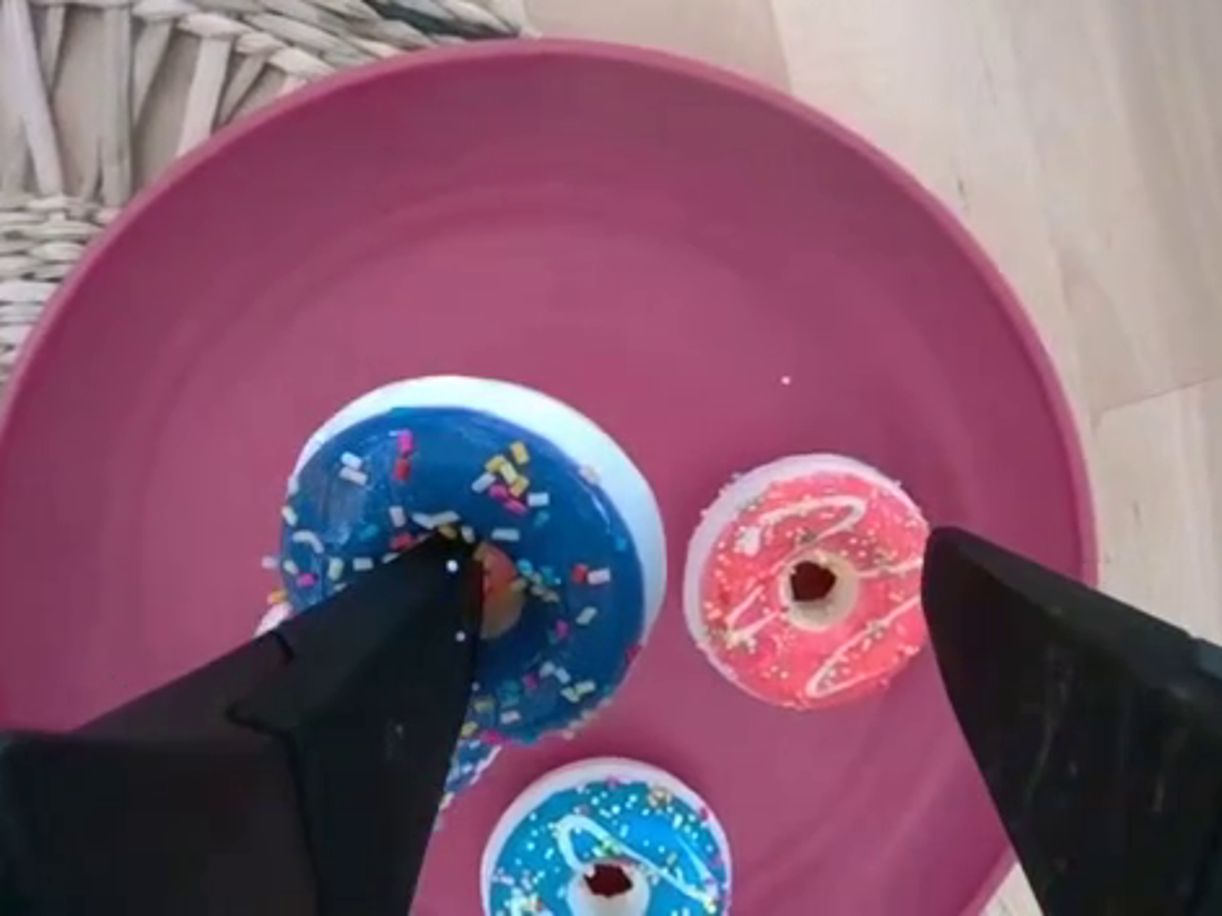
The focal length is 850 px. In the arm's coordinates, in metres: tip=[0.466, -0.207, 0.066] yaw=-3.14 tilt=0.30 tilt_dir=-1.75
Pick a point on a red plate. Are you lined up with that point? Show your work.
Red plate: pixel (574, 216)
Spot straight below the gripper: (664, 523)
Offset right in the image: about -0.018 m
Offset up in the image: about 0.058 m
Image right, in the arm's axes = (cos(yaw), sin(yaw)) = (cos(-3.14), sin(-3.14)) = (-1.000, -0.002)
Image up, in the arm's axes = (-sin(yaw), cos(yaw)) = (0.002, -1.000)
Move = offset right * image right + offset up * image up = -0.018 * (-1.000, -0.002) + 0.058 * (0.002, -1.000) = (0.018, -0.058) m
Goal = tip + move = (0.466, -0.207) + (0.018, -0.058) = (0.484, -0.265) m
Distance to move = sqrt(0.018^2 + (-0.058)^2) = 0.061 m
Lined up (within 0.02 m)? 0.061 >= 0.02, so no
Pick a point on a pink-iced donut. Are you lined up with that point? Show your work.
Pink-iced donut: pixel (810, 585)
Spot straight below the gripper: (664, 523)
Offset right in the image: about 0.026 m
Offset up in the image: about -0.010 m
Image right, in the arm's axes = (cos(yaw), sin(yaw)) = (cos(-3.14), sin(-3.14)) = (-1.000, -0.002)
Image up, in the arm's axes = (-sin(yaw), cos(yaw)) = (0.002, -1.000)
Move = offset right * image right + offset up * image up = 0.026 * (-1.000, -0.002) + (-0.010) * (0.002, -1.000) = (-0.026, 0.010) m
Goal = tip + move = (0.466, -0.207) + (-0.026, 0.010) = (0.440, -0.197) m
Distance to move = sqrt((-0.026)^2 + 0.010^2) = 0.028 m
Lined up (within 0.02 m)? 0.028 >= 0.02, so no
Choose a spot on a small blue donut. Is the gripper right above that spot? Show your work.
Small blue donut: pixel (600, 865)
Spot straight below the gripper: (664, 523)
Offset right in the image: about -0.013 m
Offset up in the image: about -0.064 m
Image right, in the arm's axes = (cos(yaw), sin(yaw)) = (cos(-3.14), sin(-3.14)) = (-1.000, -0.002)
Image up, in the arm's axes = (-sin(yaw), cos(yaw)) = (0.002, -1.000)
Move = offset right * image right + offset up * image up = -0.013 * (-1.000, -0.002) + (-0.064) * (0.002, -1.000) = (0.013, 0.064) m
Goal = tip + move = (0.466, -0.207) + (0.013, 0.064) = (0.479, -0.143) m
Distance to move = sqrt(0.013^2 + 0.064^2) = 0.065 m
Lined up (within 0.02 m)? 0.065 >= 0.02, so no
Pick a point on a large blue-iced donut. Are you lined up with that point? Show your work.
Large blue-iced donut: pixel (535, 541)
Spot straight below the gripper: (664, 523)
Offset right in the image: about -0.022 m
Offset up in the image: about 0.009 m (as if seen from straight overhead; perspective puts the point's pixel below the landing spot)
Image right, in the arm's axes = (cos(yaw), sin(yaw)) = (cos(-3.14), sin(-3.14)) = (-1.000, -0.002)
Image up, in the arm's axes = (-sin(yaw), cos(yaw)) = (0.002, -1.000)
Move = offset right * image right + offset up * image up = -0.022 * (-1.000, -0.002) + 0.009 * (0.002, -1.000) = (0.022, -0.009) m
Goal = tip + move = (0.466, -0.207) + (0.022, -0.009) = (0.488, -0.216) m
Distance to move = sqrt(0.022^2 + (-0.009)^2) = 0.024 m
Lined up (within 0.02 m)? 0.024 >= 0.02, so no
